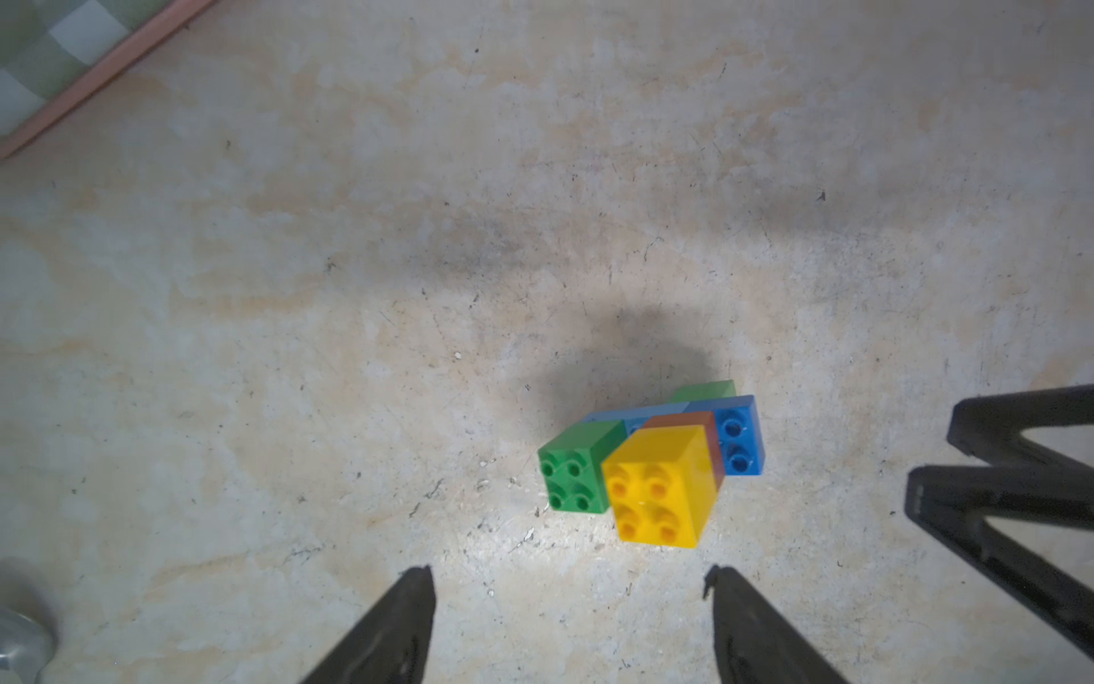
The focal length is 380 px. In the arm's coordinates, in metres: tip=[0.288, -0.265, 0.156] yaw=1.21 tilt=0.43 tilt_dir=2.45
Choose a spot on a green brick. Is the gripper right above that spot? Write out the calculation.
Green brick: at (571, 457)
Spot straight below the gripper: (525, 434)
Gap right in the picture ~ 0.015 m
Gap up in the picture ~ 0.008 m (measured in the arm's xy plane; from this camera angle, the point appears below the landing spot)
Picture right, in the arm's axes = (cos(yaw), sin(yaw)) = (cos(1.21), sin(1.21)) = (0.353, 0.936)
Picture up, in the arm's axes = (-sin(yaw), cos(yaw)) = (-0.936, 0.353)
Move = gap right * picture right + gap up * picture up = 0.015 * (0.353, 0.936) + 0.008 * (-0.936, 0.353) = (-0.002, 0.017) m
Goal = tip + move = (0.288, -0.265) + (-0.002, 0.017) = (0.286, -0.248) m
Length of the move = sqrt((-0.002)**2 + 0.017**2) = 0.017 m
Lined up (within 0.02 m)? 0.017 < 0.02, so yes
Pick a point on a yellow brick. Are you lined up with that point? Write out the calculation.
Yellow brick: at (658, 473)
Spot straight below the gripper: (525, 434)
Gap right in the picture ~ 0.039 m
Gap up in the picture ~ 0.012 m (measured in the arm's xy plane; from this camera angle, the point appears below the landing spot)
Picture right, in the arm's axes = (cos(yaw), sin(yaw)) = (cos(1.21), sin(1.21)) = (0.353, 0.936)
Picture up, in the arm's axes = (-sin(yaw), cos(yaw)) = (-0.936, 0.353)
Move = gap right * picture right + gap up * picture up = 0.039 * (0.353, 0.936) + 0.012 * (-0.936, 0.353) = (0.003, 0.041) m
Goal = tip + move = (0.288, -0.265) + (0.003, 0.041) = (0.291, -0.224) m
Length of the move = sqrt(0.003**2 + 0.041**2) = 0.041 m
Lined up (within 0.02 m)? 0.041 >= 0.02, so no
